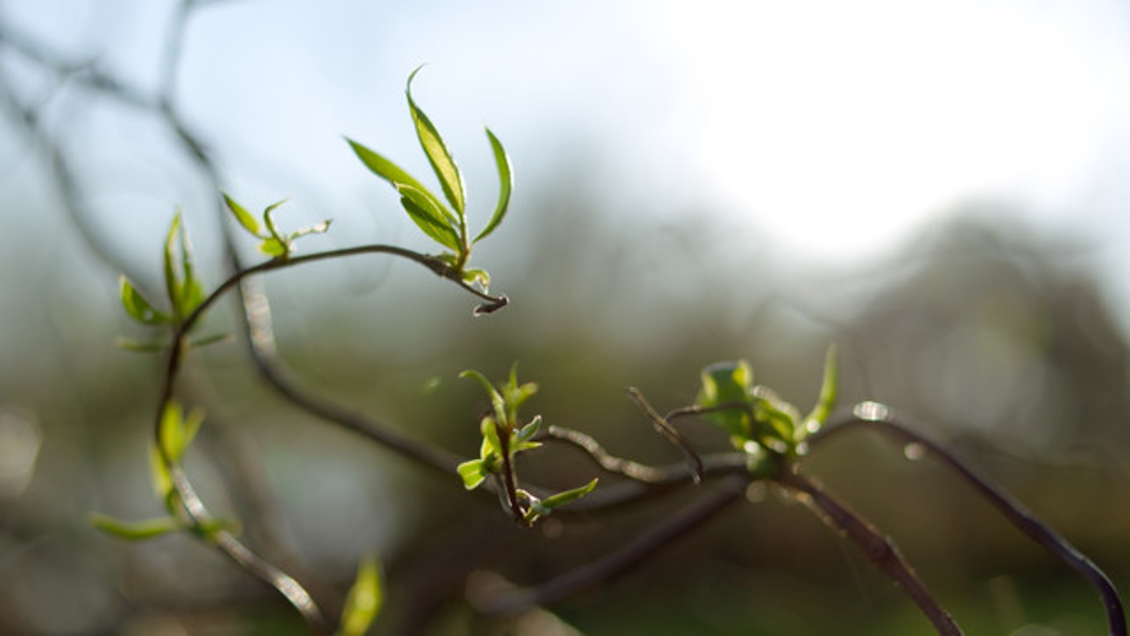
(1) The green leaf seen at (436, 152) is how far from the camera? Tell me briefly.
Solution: About 21.1 cm.
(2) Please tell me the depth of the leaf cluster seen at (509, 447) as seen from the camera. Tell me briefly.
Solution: 20.9 cm.
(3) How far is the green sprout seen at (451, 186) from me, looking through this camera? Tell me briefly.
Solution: That's 21.1 cm.
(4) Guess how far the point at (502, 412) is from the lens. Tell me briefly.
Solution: The camera is 21.0 cm from the point at (502, 412).
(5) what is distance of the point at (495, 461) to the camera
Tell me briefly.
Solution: Estimated at 21.4 cm.
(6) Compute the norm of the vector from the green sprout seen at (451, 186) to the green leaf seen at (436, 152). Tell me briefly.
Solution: Approximately 0.6 cm.
